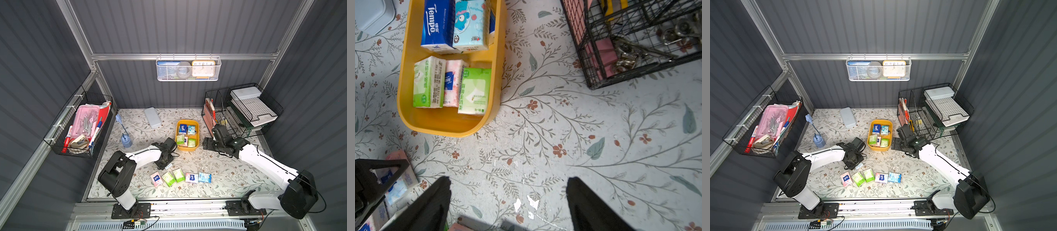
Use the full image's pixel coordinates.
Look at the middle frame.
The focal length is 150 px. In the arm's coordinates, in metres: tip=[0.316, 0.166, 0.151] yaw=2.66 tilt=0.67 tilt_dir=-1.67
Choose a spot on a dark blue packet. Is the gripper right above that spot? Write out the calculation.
Dark blue packet: at (437, 22)
Going straight down, the gripper lands at: (536, 149)
Error right in the picture ≈ -0.143 m
Error up in the picture ≈ 0.183 m
Picture right, in the arm's axes = (cos(yaw), sin(yaw)) = (cos(2.66), sin(2.66)) = (-0.886, 0.463)
Picture up, in the arm's axes = (-sin(yaw), cos(yaw)) = (-0.463, -0.886)
Move = error right * picture right + error up * picture up = -0.143 * (-0.886, 0.463) + 0.183 * (-0.463, -0.886) = (0.042, -0.228) m
Target = tip + move = (0.316, 0.166) + (0.042, -0.228) = (0.358, -0.062) m
Distance to move = sqrt(0.042^2 + (-0.228)^2) = 0.232 m
Lined up (within 0.02 m)? 0.232 >= 0.02, so no
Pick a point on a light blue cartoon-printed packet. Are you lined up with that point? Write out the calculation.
Light blue cartoon-printed packet: at (471, 21)
Going straight down, the gripper lands at: (536, 149)
Error right in the picture ≈ -0.084 m
Error up in the picture ≈ 0.176 m
Picture right, in the arm's axes = (cos(yaw), sin(yaw)) = (cos(2.66), sin(2.66)) = (-0.886, 0.463)
Picture up, in the arm's axes = (-sin(yaw), cos(yaw)) = (-0.463, -0.886)
Move = error right * picture right + error up * picture up = -0.084 * (-0.886, 0.463) + 0.176 * (-0.463, -0.886) = (-0.007, -0.195) m
Target = tip + move = (0.316, 0.166) + (-0.007, -0.195) = (0.309, -0.029) m
Distance to move = sqrt((-0.007)^2 + (-0.195)^2) = 0.195 m
Lined up (within 0.02 m)? 0.195 >= 0.02, so no
